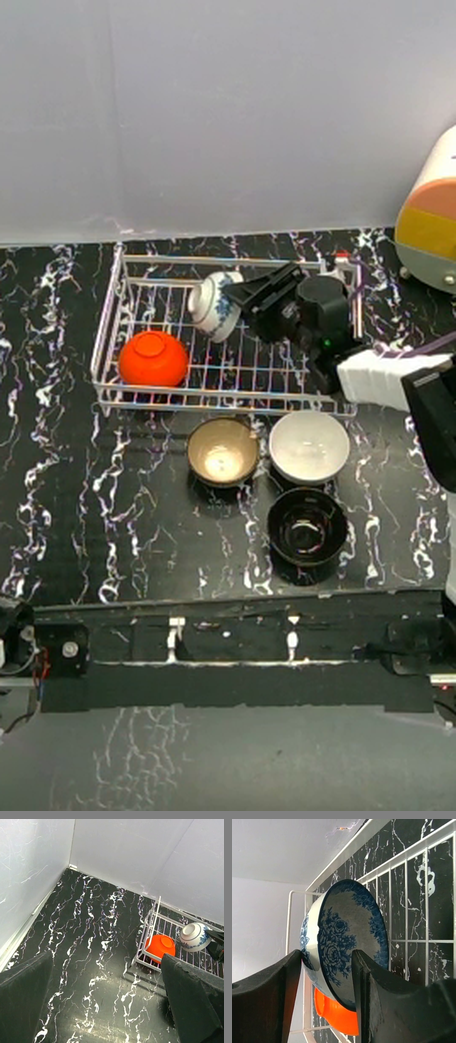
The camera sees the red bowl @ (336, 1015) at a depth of nine inches.
